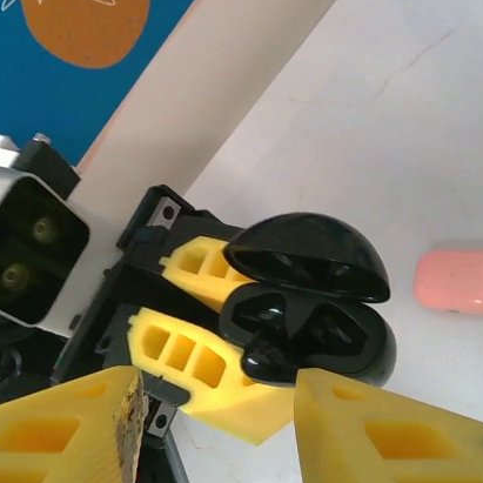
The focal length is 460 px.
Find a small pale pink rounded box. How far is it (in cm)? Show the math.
Location: (462, 280)
Endpoints: (460, 311), (463, 247)
Apparent span = sqrt((463 - 460)^2 + (311 - 247)^2) = 64 px
True span: about 4.6 cm
Depth = focal length * true span / apparent span = 460 * 4.6 / 64 = 33.1 cm
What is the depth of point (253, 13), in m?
0.639
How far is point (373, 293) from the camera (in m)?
0.115
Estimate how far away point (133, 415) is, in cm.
8.3
